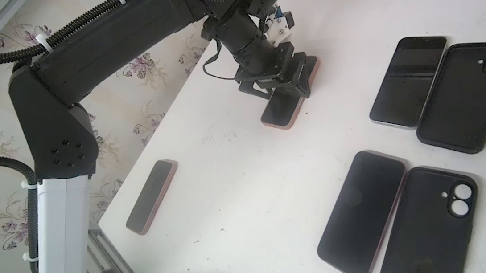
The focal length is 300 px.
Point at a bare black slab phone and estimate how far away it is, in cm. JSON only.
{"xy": [349, 246], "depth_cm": 37.0}
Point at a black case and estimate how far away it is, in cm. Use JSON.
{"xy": [465, 90], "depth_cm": 39.1}
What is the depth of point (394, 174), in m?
0.381
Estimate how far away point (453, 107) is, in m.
0.387
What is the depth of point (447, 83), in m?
0.408
